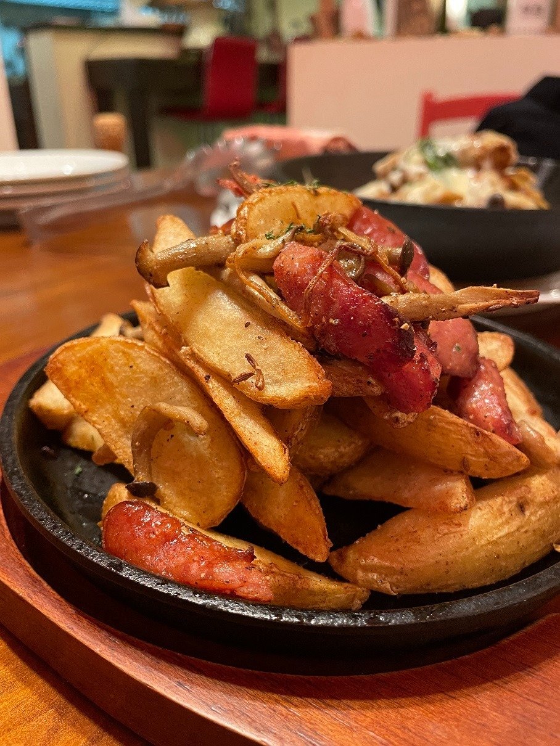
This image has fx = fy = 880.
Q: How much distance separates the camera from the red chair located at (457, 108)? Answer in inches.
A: 125.2 inches.
